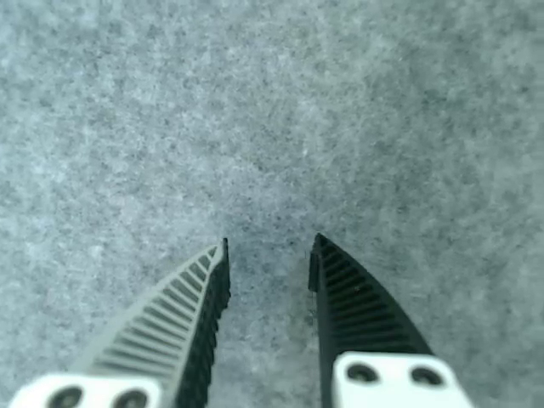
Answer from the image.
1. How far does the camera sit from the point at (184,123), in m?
around 0.116 meters
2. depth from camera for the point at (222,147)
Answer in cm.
around 11.8 centimeters
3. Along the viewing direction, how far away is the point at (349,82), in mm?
around 115 millimeters
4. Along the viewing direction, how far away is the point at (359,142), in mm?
around 119 millimeters
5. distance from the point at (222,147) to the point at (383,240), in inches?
around 2.4 inches
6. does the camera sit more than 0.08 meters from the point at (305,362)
yep
